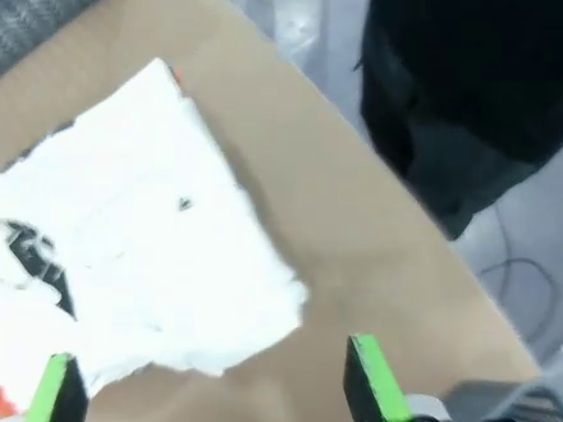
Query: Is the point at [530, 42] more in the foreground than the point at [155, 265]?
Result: No
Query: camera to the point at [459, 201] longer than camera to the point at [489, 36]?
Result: Yes
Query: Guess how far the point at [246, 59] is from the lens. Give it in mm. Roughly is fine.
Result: ~450 millimeters
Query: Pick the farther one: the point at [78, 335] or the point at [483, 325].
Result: The point at [483, 325]
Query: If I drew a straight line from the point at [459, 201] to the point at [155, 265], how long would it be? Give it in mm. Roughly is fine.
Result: ~553 millimeters
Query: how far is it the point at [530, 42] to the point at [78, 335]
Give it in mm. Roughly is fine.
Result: ~443 millimeters
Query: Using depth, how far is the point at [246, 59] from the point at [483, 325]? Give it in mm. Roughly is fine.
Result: ~335 millimeters
